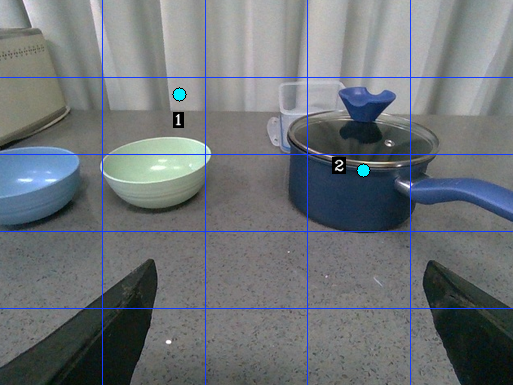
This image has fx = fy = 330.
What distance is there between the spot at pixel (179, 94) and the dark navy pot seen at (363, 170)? 56.8 centimeters.
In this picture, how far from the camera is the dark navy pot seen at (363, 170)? 31.6 centimeters.
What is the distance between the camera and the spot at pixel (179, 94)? 76.2 centimeters.
